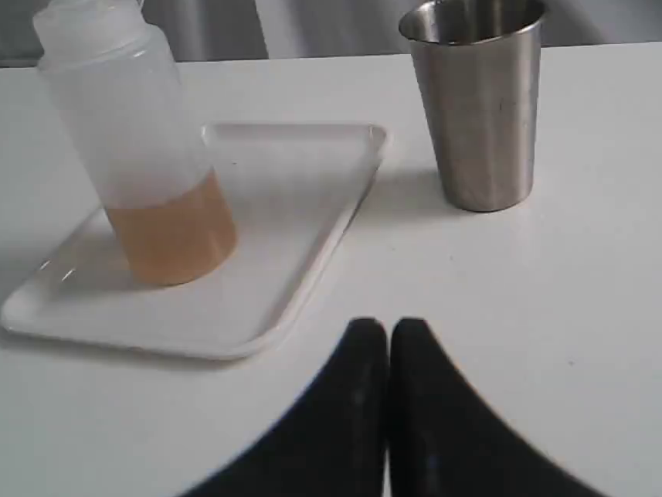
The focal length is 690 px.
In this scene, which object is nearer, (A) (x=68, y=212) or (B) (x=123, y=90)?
(B) (x=123, y=90)

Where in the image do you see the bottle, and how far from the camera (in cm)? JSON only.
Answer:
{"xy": [136, 139], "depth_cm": 40.3}

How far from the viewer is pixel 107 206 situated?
0.438 metres

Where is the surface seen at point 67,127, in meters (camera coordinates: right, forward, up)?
(-0.152, 0.412, 0.070)

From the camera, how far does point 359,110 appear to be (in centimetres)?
63.2

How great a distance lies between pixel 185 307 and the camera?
1.415ft

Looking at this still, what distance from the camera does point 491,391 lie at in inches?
13.32

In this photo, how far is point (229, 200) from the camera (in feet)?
1.736

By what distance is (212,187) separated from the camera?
45.1 centimetres

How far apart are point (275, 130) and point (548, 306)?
319 millimetres

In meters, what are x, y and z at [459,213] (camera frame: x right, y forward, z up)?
(0.089, 0.472, 0.024)

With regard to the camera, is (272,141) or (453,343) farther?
(272,141)

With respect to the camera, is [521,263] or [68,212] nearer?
[521,263]

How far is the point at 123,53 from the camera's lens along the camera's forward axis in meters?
0.378

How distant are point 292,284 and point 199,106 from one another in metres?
0.324

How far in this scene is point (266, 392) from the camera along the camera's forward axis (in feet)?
1.188

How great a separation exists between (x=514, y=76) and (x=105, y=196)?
257 millimetres

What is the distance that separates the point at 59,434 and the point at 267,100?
406mm
